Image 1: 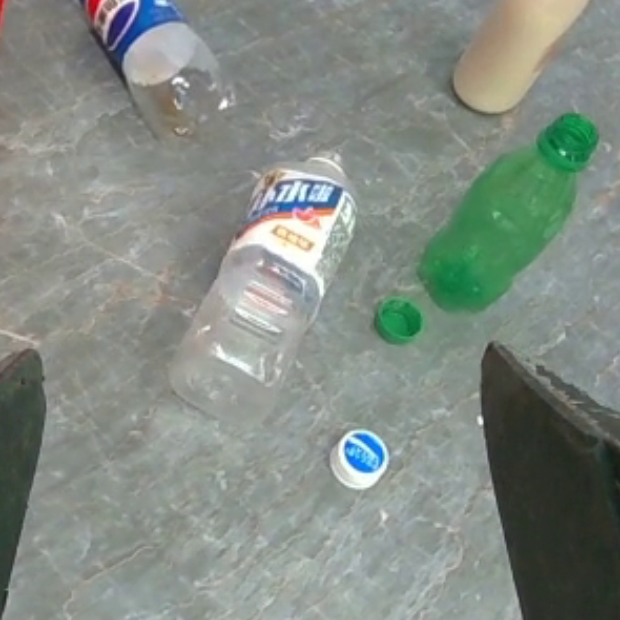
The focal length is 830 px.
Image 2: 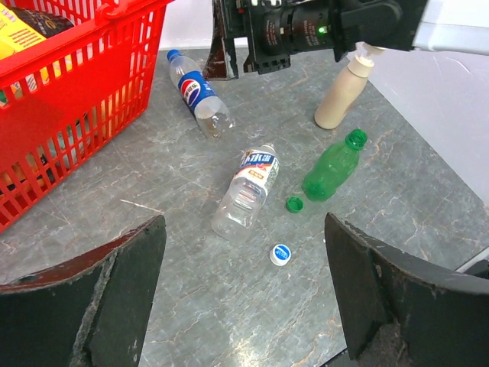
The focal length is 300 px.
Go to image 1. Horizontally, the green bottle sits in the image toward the right.
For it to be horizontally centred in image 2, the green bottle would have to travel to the left.
